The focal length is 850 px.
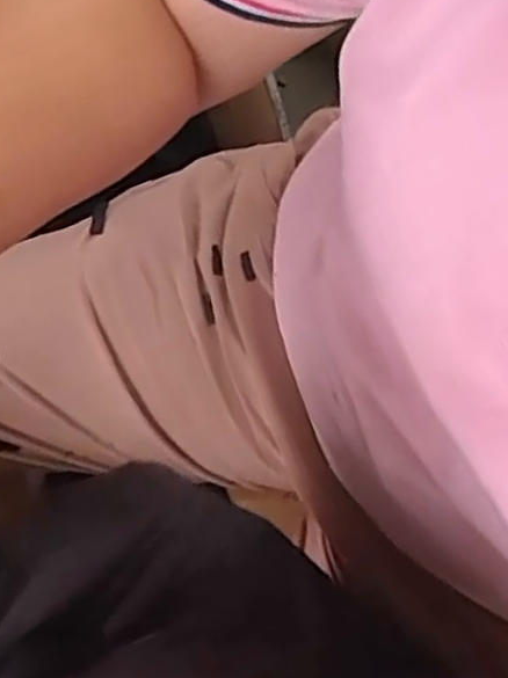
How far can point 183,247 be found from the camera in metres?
0.524

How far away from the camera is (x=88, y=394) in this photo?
1.750 ft

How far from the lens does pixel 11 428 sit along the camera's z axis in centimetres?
53.4

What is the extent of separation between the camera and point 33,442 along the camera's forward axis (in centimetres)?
54.5

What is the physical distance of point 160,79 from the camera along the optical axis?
0.329 meters

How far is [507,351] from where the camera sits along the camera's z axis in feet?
0.986
